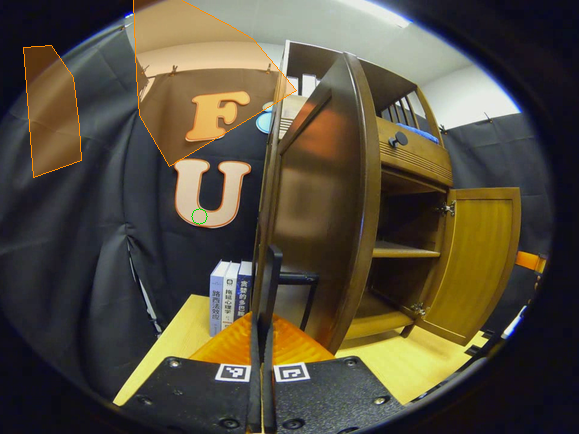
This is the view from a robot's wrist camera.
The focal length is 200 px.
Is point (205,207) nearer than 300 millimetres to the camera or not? No
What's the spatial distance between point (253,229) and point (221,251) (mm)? 181 millimetres
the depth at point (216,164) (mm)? 723 millimetres
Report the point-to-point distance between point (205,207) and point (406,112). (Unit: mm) 1041 millimetres
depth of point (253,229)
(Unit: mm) 781 millimetres
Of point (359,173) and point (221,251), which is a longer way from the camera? Point (221,251)
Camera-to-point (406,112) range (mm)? 643 millimetres
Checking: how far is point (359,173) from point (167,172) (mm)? 844 millimetres
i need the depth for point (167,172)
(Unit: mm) 696 millimetres
